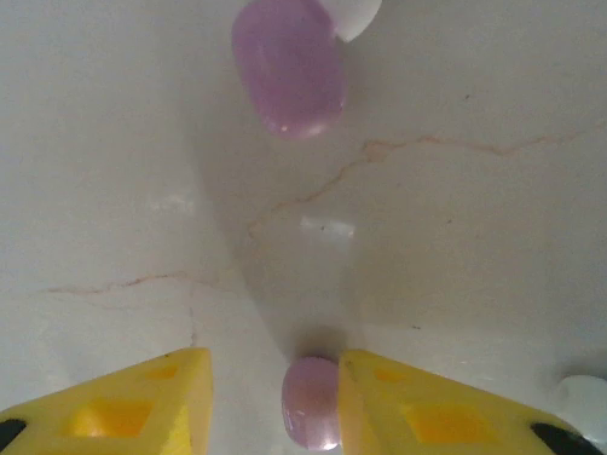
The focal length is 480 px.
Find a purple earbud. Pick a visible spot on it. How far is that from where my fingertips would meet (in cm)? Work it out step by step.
Where the fingertips would meet: at (275, 371), depth ≈ 9.4 cm
Purple earbud: at (311, 401), depth ≈ 10.0 cm
Ahead = object depth − fingertip depth = 10.0 − 9.4 = 0.6 cm
Right of the fingertips ≈ 0.8 cm
Down from the fingertips ≈ 0.9 cm
Straight-line distance = √(ahead² + right² + down²) = √(0.6² + 0.8² + 0.9²) = 1.3 cm
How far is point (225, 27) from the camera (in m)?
0.075
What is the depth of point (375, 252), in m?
0.091
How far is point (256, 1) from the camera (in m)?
0.069
